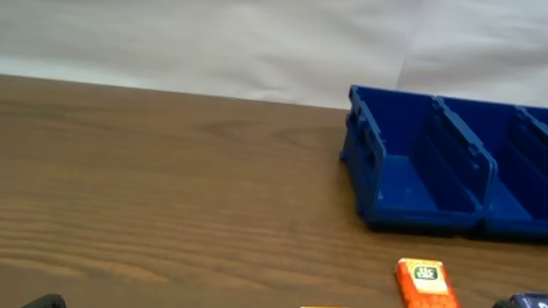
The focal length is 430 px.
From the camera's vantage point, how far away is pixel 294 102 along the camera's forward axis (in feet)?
2.036

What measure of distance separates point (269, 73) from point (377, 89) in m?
0.174

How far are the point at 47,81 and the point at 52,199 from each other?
281 millimetres

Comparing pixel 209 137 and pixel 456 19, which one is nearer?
pixel 209 137

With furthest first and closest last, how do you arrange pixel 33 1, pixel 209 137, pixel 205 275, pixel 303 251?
pixel 33 1 > pixel 209 137 > pixel 303 251 > pixel 205 275

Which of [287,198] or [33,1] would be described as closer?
[287,198]

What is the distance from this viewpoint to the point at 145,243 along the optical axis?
0.346 metres

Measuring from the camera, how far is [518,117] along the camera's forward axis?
48.0 centimetres

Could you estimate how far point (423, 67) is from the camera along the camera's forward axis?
1.952 feet

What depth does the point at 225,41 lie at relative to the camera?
57.6 centimetres

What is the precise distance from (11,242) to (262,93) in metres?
0.374

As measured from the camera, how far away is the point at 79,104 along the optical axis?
0.544 m

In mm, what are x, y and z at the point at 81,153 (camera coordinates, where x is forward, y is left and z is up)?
(447, 201, 1)

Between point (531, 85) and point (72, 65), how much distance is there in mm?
644

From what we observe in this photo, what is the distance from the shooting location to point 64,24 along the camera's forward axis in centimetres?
56.6

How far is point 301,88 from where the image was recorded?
60.9 centimetres

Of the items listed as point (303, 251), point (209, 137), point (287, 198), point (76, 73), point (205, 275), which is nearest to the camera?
point (205, 275)

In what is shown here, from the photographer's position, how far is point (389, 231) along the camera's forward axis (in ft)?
1.299

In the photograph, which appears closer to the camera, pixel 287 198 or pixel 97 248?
pixel 97 248

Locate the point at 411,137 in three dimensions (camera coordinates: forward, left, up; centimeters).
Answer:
(50.3, -16.0, 1.9)

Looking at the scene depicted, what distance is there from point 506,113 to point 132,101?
460 millimetres

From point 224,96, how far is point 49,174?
271 millimetres

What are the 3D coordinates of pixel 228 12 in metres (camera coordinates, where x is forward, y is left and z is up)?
(0.557, 0.059, 0.181)
